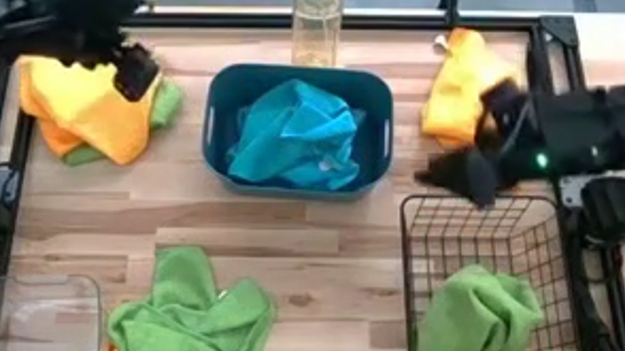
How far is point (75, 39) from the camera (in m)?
0.762
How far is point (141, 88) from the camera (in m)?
0.802
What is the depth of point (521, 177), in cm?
69.0
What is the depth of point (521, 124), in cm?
67.8
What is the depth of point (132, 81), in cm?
79.9
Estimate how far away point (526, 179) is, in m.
0.692
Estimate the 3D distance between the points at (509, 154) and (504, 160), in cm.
0.8
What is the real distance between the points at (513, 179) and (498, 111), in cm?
7.8
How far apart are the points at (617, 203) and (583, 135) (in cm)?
36.8
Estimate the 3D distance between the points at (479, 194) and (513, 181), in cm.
7.3
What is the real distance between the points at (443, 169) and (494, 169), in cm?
7.6
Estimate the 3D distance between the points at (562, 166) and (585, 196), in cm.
30.9
